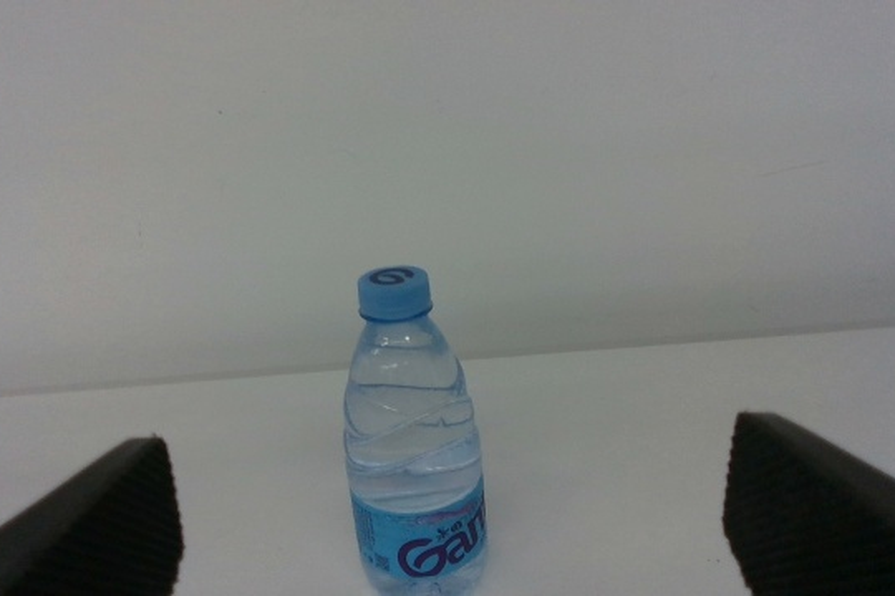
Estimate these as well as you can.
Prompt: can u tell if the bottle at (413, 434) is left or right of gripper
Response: Left.

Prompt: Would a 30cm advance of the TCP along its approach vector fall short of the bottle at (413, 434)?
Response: No.

